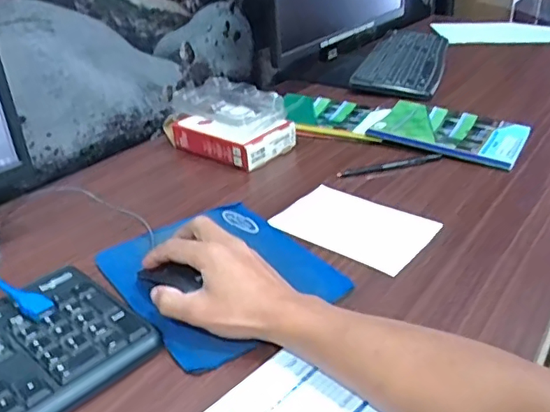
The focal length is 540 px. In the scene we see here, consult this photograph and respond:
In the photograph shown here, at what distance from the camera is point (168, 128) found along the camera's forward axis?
0.814 metres

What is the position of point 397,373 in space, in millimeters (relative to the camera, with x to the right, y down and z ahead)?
(80, 110, 353)

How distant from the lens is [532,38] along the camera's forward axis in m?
1.520

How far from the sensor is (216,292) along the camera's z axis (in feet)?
1.416

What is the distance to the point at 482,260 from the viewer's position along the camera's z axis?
1.844 feet

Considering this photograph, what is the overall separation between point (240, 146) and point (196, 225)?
0.248 meters

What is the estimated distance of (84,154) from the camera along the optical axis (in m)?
0.798

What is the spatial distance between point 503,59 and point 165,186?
87.6cm

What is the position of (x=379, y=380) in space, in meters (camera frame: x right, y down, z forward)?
(0.070, 0.117, 0.362)

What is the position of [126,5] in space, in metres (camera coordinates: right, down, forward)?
(-0.210, -0.284, 0.783)

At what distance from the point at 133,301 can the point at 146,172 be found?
31.9 cm

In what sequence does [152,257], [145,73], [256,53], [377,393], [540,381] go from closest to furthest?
[540,381] → [377,393] → [152,257] → [145,73] → [256,53]

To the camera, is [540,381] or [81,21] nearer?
[540,381]

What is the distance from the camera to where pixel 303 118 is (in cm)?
89.5

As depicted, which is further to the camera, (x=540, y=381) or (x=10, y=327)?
(x=10, y=327)

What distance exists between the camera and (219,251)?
450mm

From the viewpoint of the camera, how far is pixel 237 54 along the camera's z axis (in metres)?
1.006

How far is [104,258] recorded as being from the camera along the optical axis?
568 millimetres

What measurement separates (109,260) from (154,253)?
0.332 ft

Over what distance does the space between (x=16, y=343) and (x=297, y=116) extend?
1.915 feet

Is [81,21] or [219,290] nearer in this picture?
[219,290]

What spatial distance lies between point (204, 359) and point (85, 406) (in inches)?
3.56

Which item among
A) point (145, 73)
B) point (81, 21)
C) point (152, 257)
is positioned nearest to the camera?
point (152, 257)
